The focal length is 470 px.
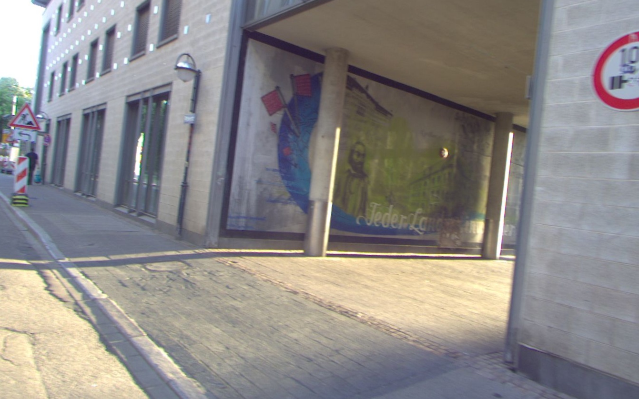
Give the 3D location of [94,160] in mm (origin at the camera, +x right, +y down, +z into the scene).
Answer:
(-8535, -1434, 17726)

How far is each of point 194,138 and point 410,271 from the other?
5.24 metres

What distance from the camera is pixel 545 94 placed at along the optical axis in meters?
4.17

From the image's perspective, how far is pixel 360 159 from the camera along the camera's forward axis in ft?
37.1

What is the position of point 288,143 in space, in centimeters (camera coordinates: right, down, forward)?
(-66, -115, 997)

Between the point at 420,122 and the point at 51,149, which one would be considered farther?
the point at 51,149

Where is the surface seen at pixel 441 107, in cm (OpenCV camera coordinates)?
(339, -244, 1305)

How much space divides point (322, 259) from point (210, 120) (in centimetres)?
351

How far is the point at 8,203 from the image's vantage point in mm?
14092

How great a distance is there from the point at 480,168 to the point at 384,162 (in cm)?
418

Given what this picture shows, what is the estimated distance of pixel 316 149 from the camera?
9.86m

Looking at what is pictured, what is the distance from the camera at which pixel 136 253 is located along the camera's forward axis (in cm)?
825

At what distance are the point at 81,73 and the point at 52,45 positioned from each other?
31.1 ft

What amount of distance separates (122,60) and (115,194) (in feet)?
13.8

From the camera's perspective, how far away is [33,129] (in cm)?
1377

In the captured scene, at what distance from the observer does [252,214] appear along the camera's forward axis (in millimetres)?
9558

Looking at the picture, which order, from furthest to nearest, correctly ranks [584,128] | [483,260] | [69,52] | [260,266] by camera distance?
1. [69,52]
2. [483,260]
3. [260,266]
4. [584,128]

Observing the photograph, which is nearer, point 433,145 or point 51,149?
point 433,145

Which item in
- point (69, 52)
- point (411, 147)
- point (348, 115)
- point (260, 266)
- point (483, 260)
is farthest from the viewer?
point (69, 52)

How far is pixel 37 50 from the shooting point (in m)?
31.8

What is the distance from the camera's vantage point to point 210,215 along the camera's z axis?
29.8 ft

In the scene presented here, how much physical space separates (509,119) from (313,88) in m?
6.77
